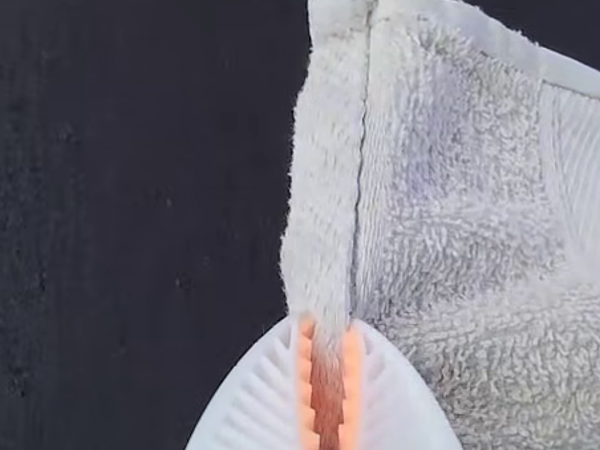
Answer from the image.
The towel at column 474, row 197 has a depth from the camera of 147 millimetres.
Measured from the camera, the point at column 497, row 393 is 138 millimetres away.
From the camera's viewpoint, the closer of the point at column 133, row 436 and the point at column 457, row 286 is the point at column 457, row 286.
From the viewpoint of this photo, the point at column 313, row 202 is 142 millimetres away.
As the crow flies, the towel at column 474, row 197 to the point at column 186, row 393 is 87 millimetres.
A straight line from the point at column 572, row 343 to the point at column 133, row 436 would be 109 millimetres long.
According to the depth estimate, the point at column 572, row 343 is 141 millimetres from the camera.
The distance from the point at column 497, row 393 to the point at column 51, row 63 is 151 millimetres.
